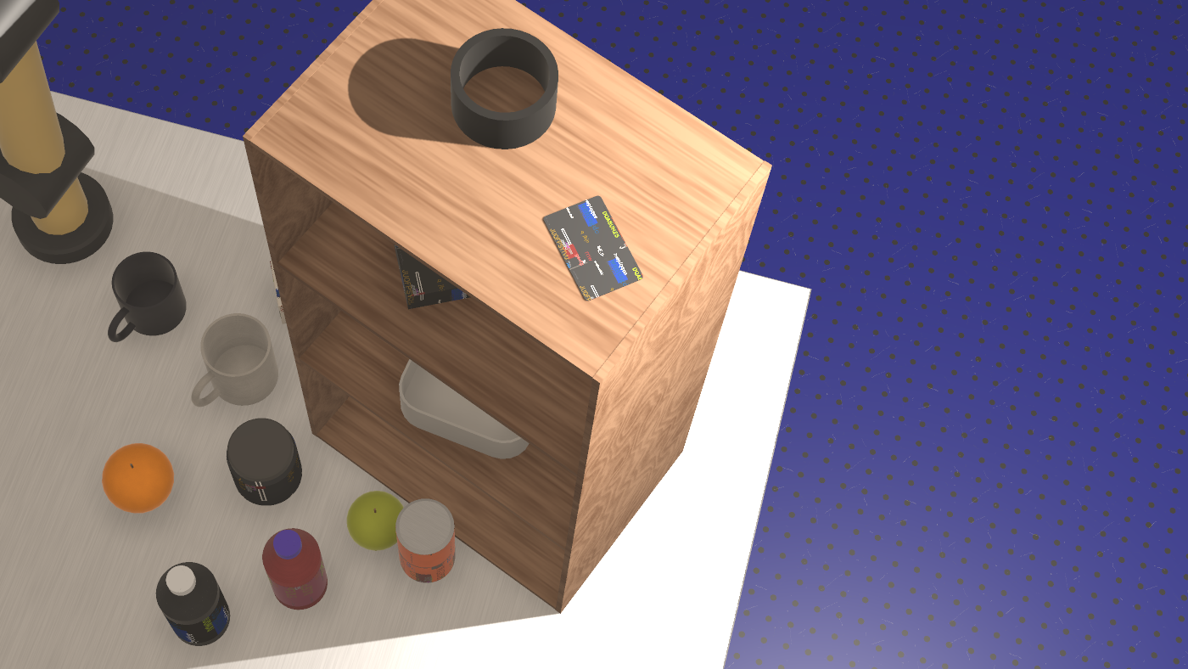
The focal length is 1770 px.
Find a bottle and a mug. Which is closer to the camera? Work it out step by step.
Bottle: pixel (295, 568), depth ≈ 195.6 cm
Mug: pixel (147, 296), depth ≈ 221.3 cm
Comparison: 195.6 < 221.3
Answer: bottle
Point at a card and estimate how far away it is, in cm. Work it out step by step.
Position in the image: (593, 248)
Endpoints: (571, 205), (615, 290)
Apparent span = √((615 - 571)² + (290 - 205)²) = 96 px
Real span ≈ 8.5 cm
Distance = focal length × real span / apparent span = 1770 × 8.5 / 96 = 156.7 cm
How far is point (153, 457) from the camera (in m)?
2.060
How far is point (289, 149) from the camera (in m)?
1.505
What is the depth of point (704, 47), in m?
3.267
